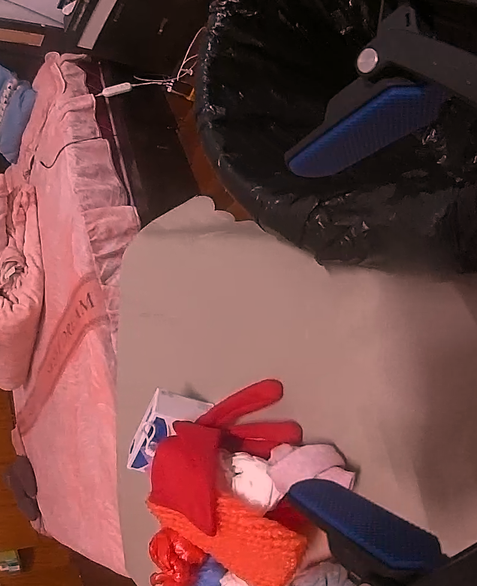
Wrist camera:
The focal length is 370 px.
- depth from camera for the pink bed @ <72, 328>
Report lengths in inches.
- Around 33.2 inches
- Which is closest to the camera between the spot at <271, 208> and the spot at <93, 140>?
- The spot at <271, 208>
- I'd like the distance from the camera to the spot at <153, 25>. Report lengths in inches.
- Around 44.1 inches
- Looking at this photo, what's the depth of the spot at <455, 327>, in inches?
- Around 7.0 inches
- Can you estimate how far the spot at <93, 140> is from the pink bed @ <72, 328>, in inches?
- Around 24.8 inches
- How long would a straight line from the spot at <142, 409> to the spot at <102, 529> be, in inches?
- Around 21.4 inches
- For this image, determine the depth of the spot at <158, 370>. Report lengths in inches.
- Around 15.9 inches
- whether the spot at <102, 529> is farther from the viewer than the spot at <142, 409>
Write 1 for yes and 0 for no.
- 1
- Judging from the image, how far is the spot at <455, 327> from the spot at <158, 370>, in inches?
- Around 12.5 inches
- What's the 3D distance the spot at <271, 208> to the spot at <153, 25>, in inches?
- Around 53.4 inches
